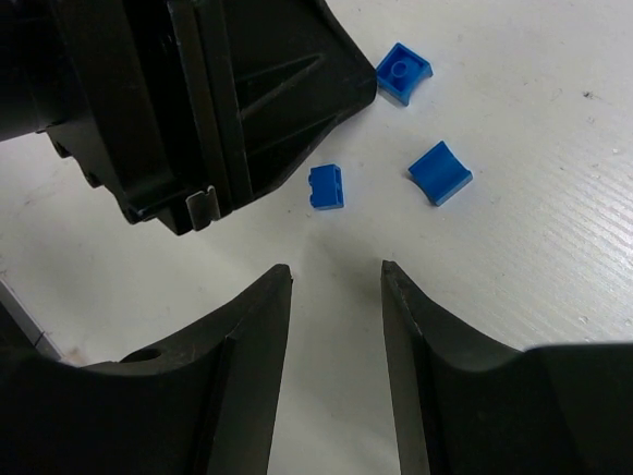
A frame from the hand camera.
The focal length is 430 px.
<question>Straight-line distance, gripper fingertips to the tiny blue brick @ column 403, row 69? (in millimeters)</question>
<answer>79 mm</answer>
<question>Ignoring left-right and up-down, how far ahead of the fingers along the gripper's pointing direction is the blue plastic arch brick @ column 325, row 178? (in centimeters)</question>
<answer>3.6 cm</answer>
